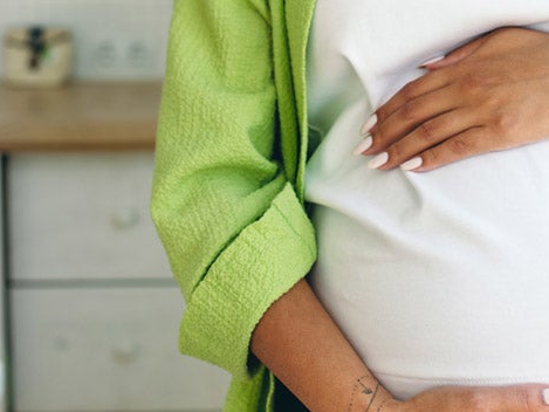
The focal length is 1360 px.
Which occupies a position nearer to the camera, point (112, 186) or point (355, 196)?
point (355, 196)

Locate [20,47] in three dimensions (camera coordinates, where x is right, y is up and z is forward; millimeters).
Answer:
(-526, 328, 2795)

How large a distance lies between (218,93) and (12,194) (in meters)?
1.32

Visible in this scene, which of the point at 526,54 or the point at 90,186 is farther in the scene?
the point at 90,186

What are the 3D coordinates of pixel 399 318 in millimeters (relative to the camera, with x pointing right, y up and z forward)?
(98, -89, 1071)

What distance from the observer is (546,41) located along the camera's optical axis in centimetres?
107

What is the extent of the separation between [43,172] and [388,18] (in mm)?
1399

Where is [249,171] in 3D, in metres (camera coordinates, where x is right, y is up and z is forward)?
(-0.02, 0.03, 1.16)

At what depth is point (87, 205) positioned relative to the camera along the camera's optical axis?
2406 millimetres

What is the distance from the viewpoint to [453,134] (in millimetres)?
1055

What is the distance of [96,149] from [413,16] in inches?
53.2

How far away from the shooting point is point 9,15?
290cm

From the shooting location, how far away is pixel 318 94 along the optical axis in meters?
1.15

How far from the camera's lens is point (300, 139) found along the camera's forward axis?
1158mm

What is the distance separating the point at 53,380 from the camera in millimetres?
2453

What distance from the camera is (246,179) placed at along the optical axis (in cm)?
116

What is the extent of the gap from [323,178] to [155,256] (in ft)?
4.34

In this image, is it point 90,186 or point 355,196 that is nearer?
point 355,196

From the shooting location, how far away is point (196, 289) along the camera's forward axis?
44.1 inches

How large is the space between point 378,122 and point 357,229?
3.5 inches

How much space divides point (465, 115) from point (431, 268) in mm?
121
